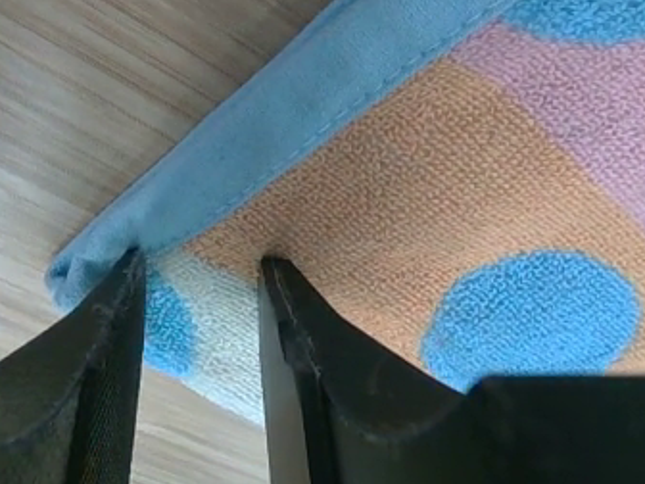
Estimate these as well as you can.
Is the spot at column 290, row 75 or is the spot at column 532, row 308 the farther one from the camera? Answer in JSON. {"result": "spot at column 532, row 308"}
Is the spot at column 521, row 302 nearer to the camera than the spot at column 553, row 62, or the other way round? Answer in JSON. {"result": "spot at column 553, row 62"}
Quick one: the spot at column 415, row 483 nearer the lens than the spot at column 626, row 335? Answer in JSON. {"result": true}
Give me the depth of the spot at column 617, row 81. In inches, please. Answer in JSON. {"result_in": 5.0}
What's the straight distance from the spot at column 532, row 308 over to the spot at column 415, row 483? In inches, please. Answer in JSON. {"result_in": 4.6}
